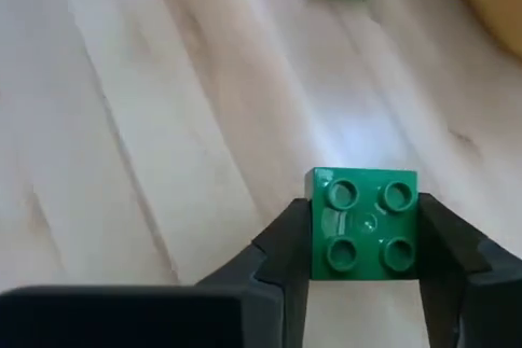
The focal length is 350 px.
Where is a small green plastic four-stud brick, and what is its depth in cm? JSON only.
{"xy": [363, 224], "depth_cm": 9.5}
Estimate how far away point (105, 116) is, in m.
0.162
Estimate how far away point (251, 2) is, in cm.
17.4
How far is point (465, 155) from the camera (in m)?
0.163
